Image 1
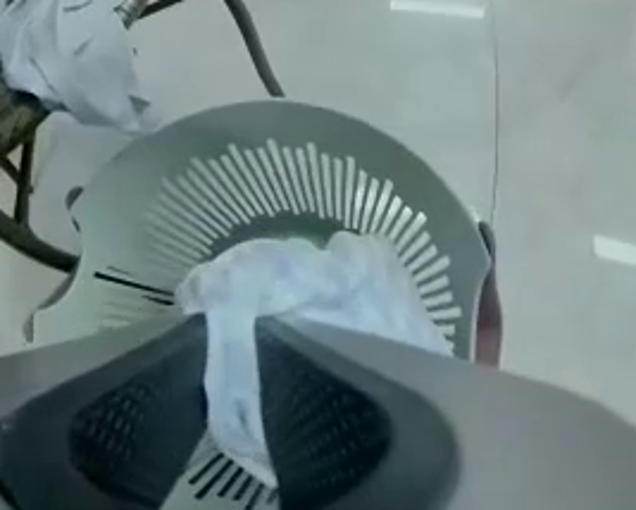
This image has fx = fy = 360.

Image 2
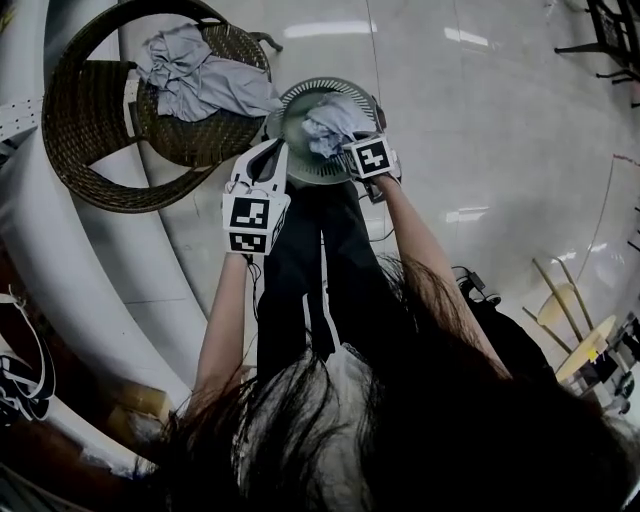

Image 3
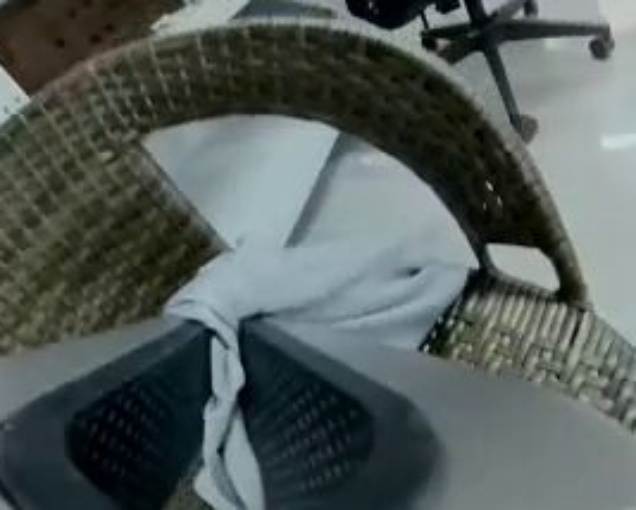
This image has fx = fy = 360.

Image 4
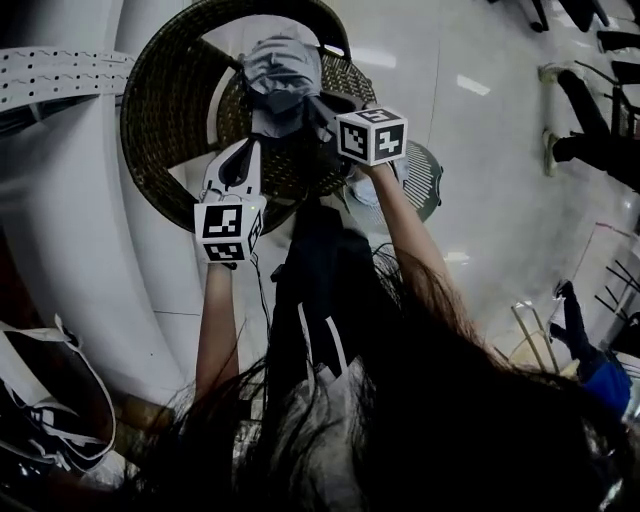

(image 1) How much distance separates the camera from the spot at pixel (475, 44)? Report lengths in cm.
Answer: The depth is 60.3 cm.
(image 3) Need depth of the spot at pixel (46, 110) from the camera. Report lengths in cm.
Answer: 24.0 cm, roughly.
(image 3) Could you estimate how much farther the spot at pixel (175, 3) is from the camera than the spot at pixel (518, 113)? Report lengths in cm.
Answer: The spot at pixel (175, 3) sits 31.5 cm further back.
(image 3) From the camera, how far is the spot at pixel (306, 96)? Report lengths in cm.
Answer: Roughly 24.9 cm.
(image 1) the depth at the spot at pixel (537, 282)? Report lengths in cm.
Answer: Estimated at 52.2 cm.
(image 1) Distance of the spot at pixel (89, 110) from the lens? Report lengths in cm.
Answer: Somewhere near 21.2 cm.
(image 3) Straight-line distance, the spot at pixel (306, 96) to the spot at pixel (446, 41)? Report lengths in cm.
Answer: Estimated: 115.3 cm.
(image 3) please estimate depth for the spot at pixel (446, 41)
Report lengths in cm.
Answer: Looks like 111.0 cm.
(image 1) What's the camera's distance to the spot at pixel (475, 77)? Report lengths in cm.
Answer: Roughly 58.9 cm from the viewpoint.
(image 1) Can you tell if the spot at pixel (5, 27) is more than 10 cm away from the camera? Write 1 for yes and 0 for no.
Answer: 1
